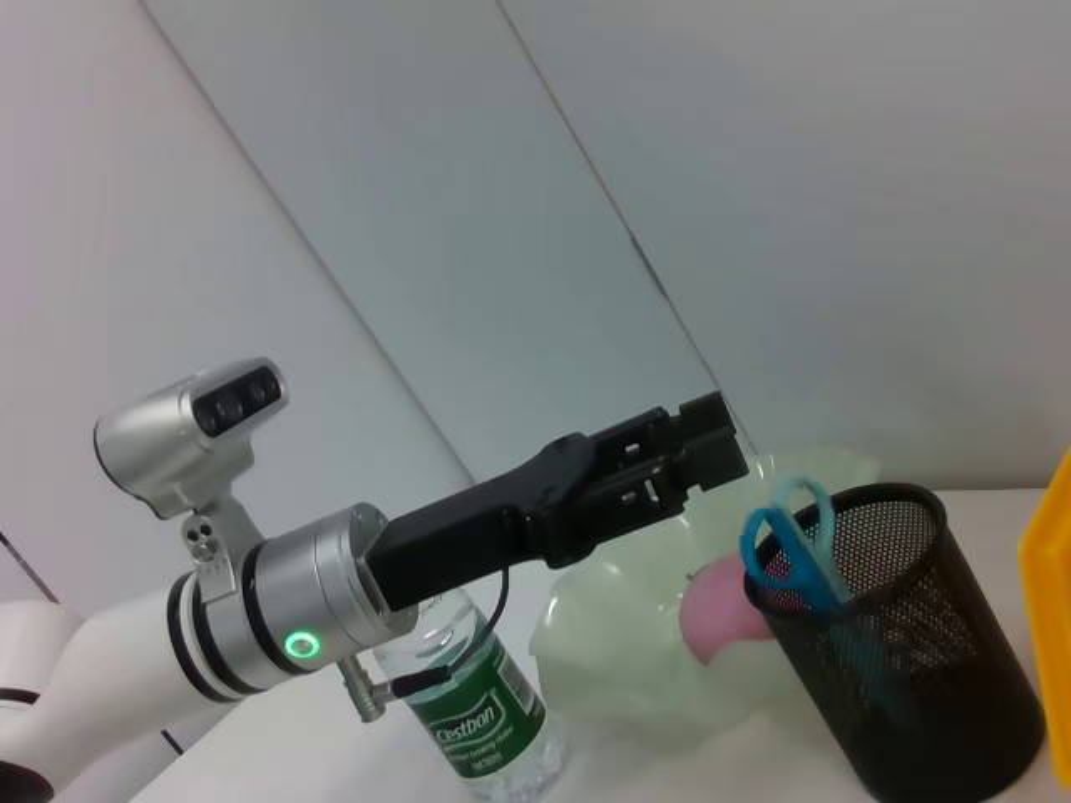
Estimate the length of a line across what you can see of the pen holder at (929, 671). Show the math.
Physical size ≈ 7.8 cm
Opposite edges: (815, 705), (986, 603)
Size in the image = √((986 - 815)² + (705 - 603)²) = 199 px
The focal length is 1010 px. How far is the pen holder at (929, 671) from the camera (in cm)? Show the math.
Depth = focal length · physical size / size in the image = 1010 · 7.8 / 199 = 39.6 cm
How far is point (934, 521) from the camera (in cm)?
39.8
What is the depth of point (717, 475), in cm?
41.4
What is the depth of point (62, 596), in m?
0.88
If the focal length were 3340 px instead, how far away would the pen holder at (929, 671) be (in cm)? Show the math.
Depth = focal length · physical size / size in the image = 3340 · 7.8 / 199 = 130.9 cm
